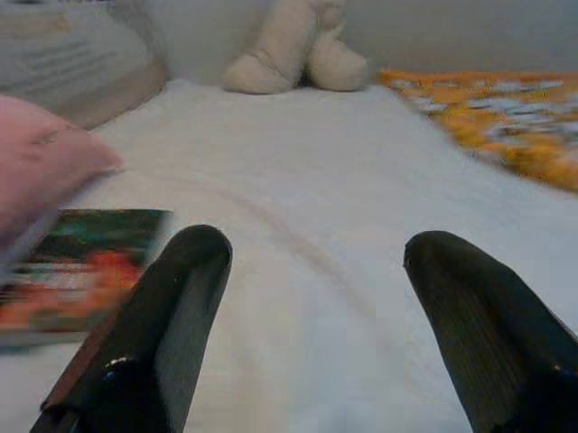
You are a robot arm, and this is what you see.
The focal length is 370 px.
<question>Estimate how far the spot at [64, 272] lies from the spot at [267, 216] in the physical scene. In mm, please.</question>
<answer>My estimate is 237 mm.</answer>
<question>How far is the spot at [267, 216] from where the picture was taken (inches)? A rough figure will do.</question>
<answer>Depth: 19 in.</answer>
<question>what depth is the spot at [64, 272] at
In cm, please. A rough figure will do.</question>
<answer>The spot at [64, 272] sits about 37 cm away.</answer>
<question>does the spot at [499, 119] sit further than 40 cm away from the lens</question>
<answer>Yep</answer>
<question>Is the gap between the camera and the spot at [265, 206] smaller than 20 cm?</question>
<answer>Nope</answer>
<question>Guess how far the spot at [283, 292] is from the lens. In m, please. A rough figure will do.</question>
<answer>Its depth is about 0.36 m.</answer>
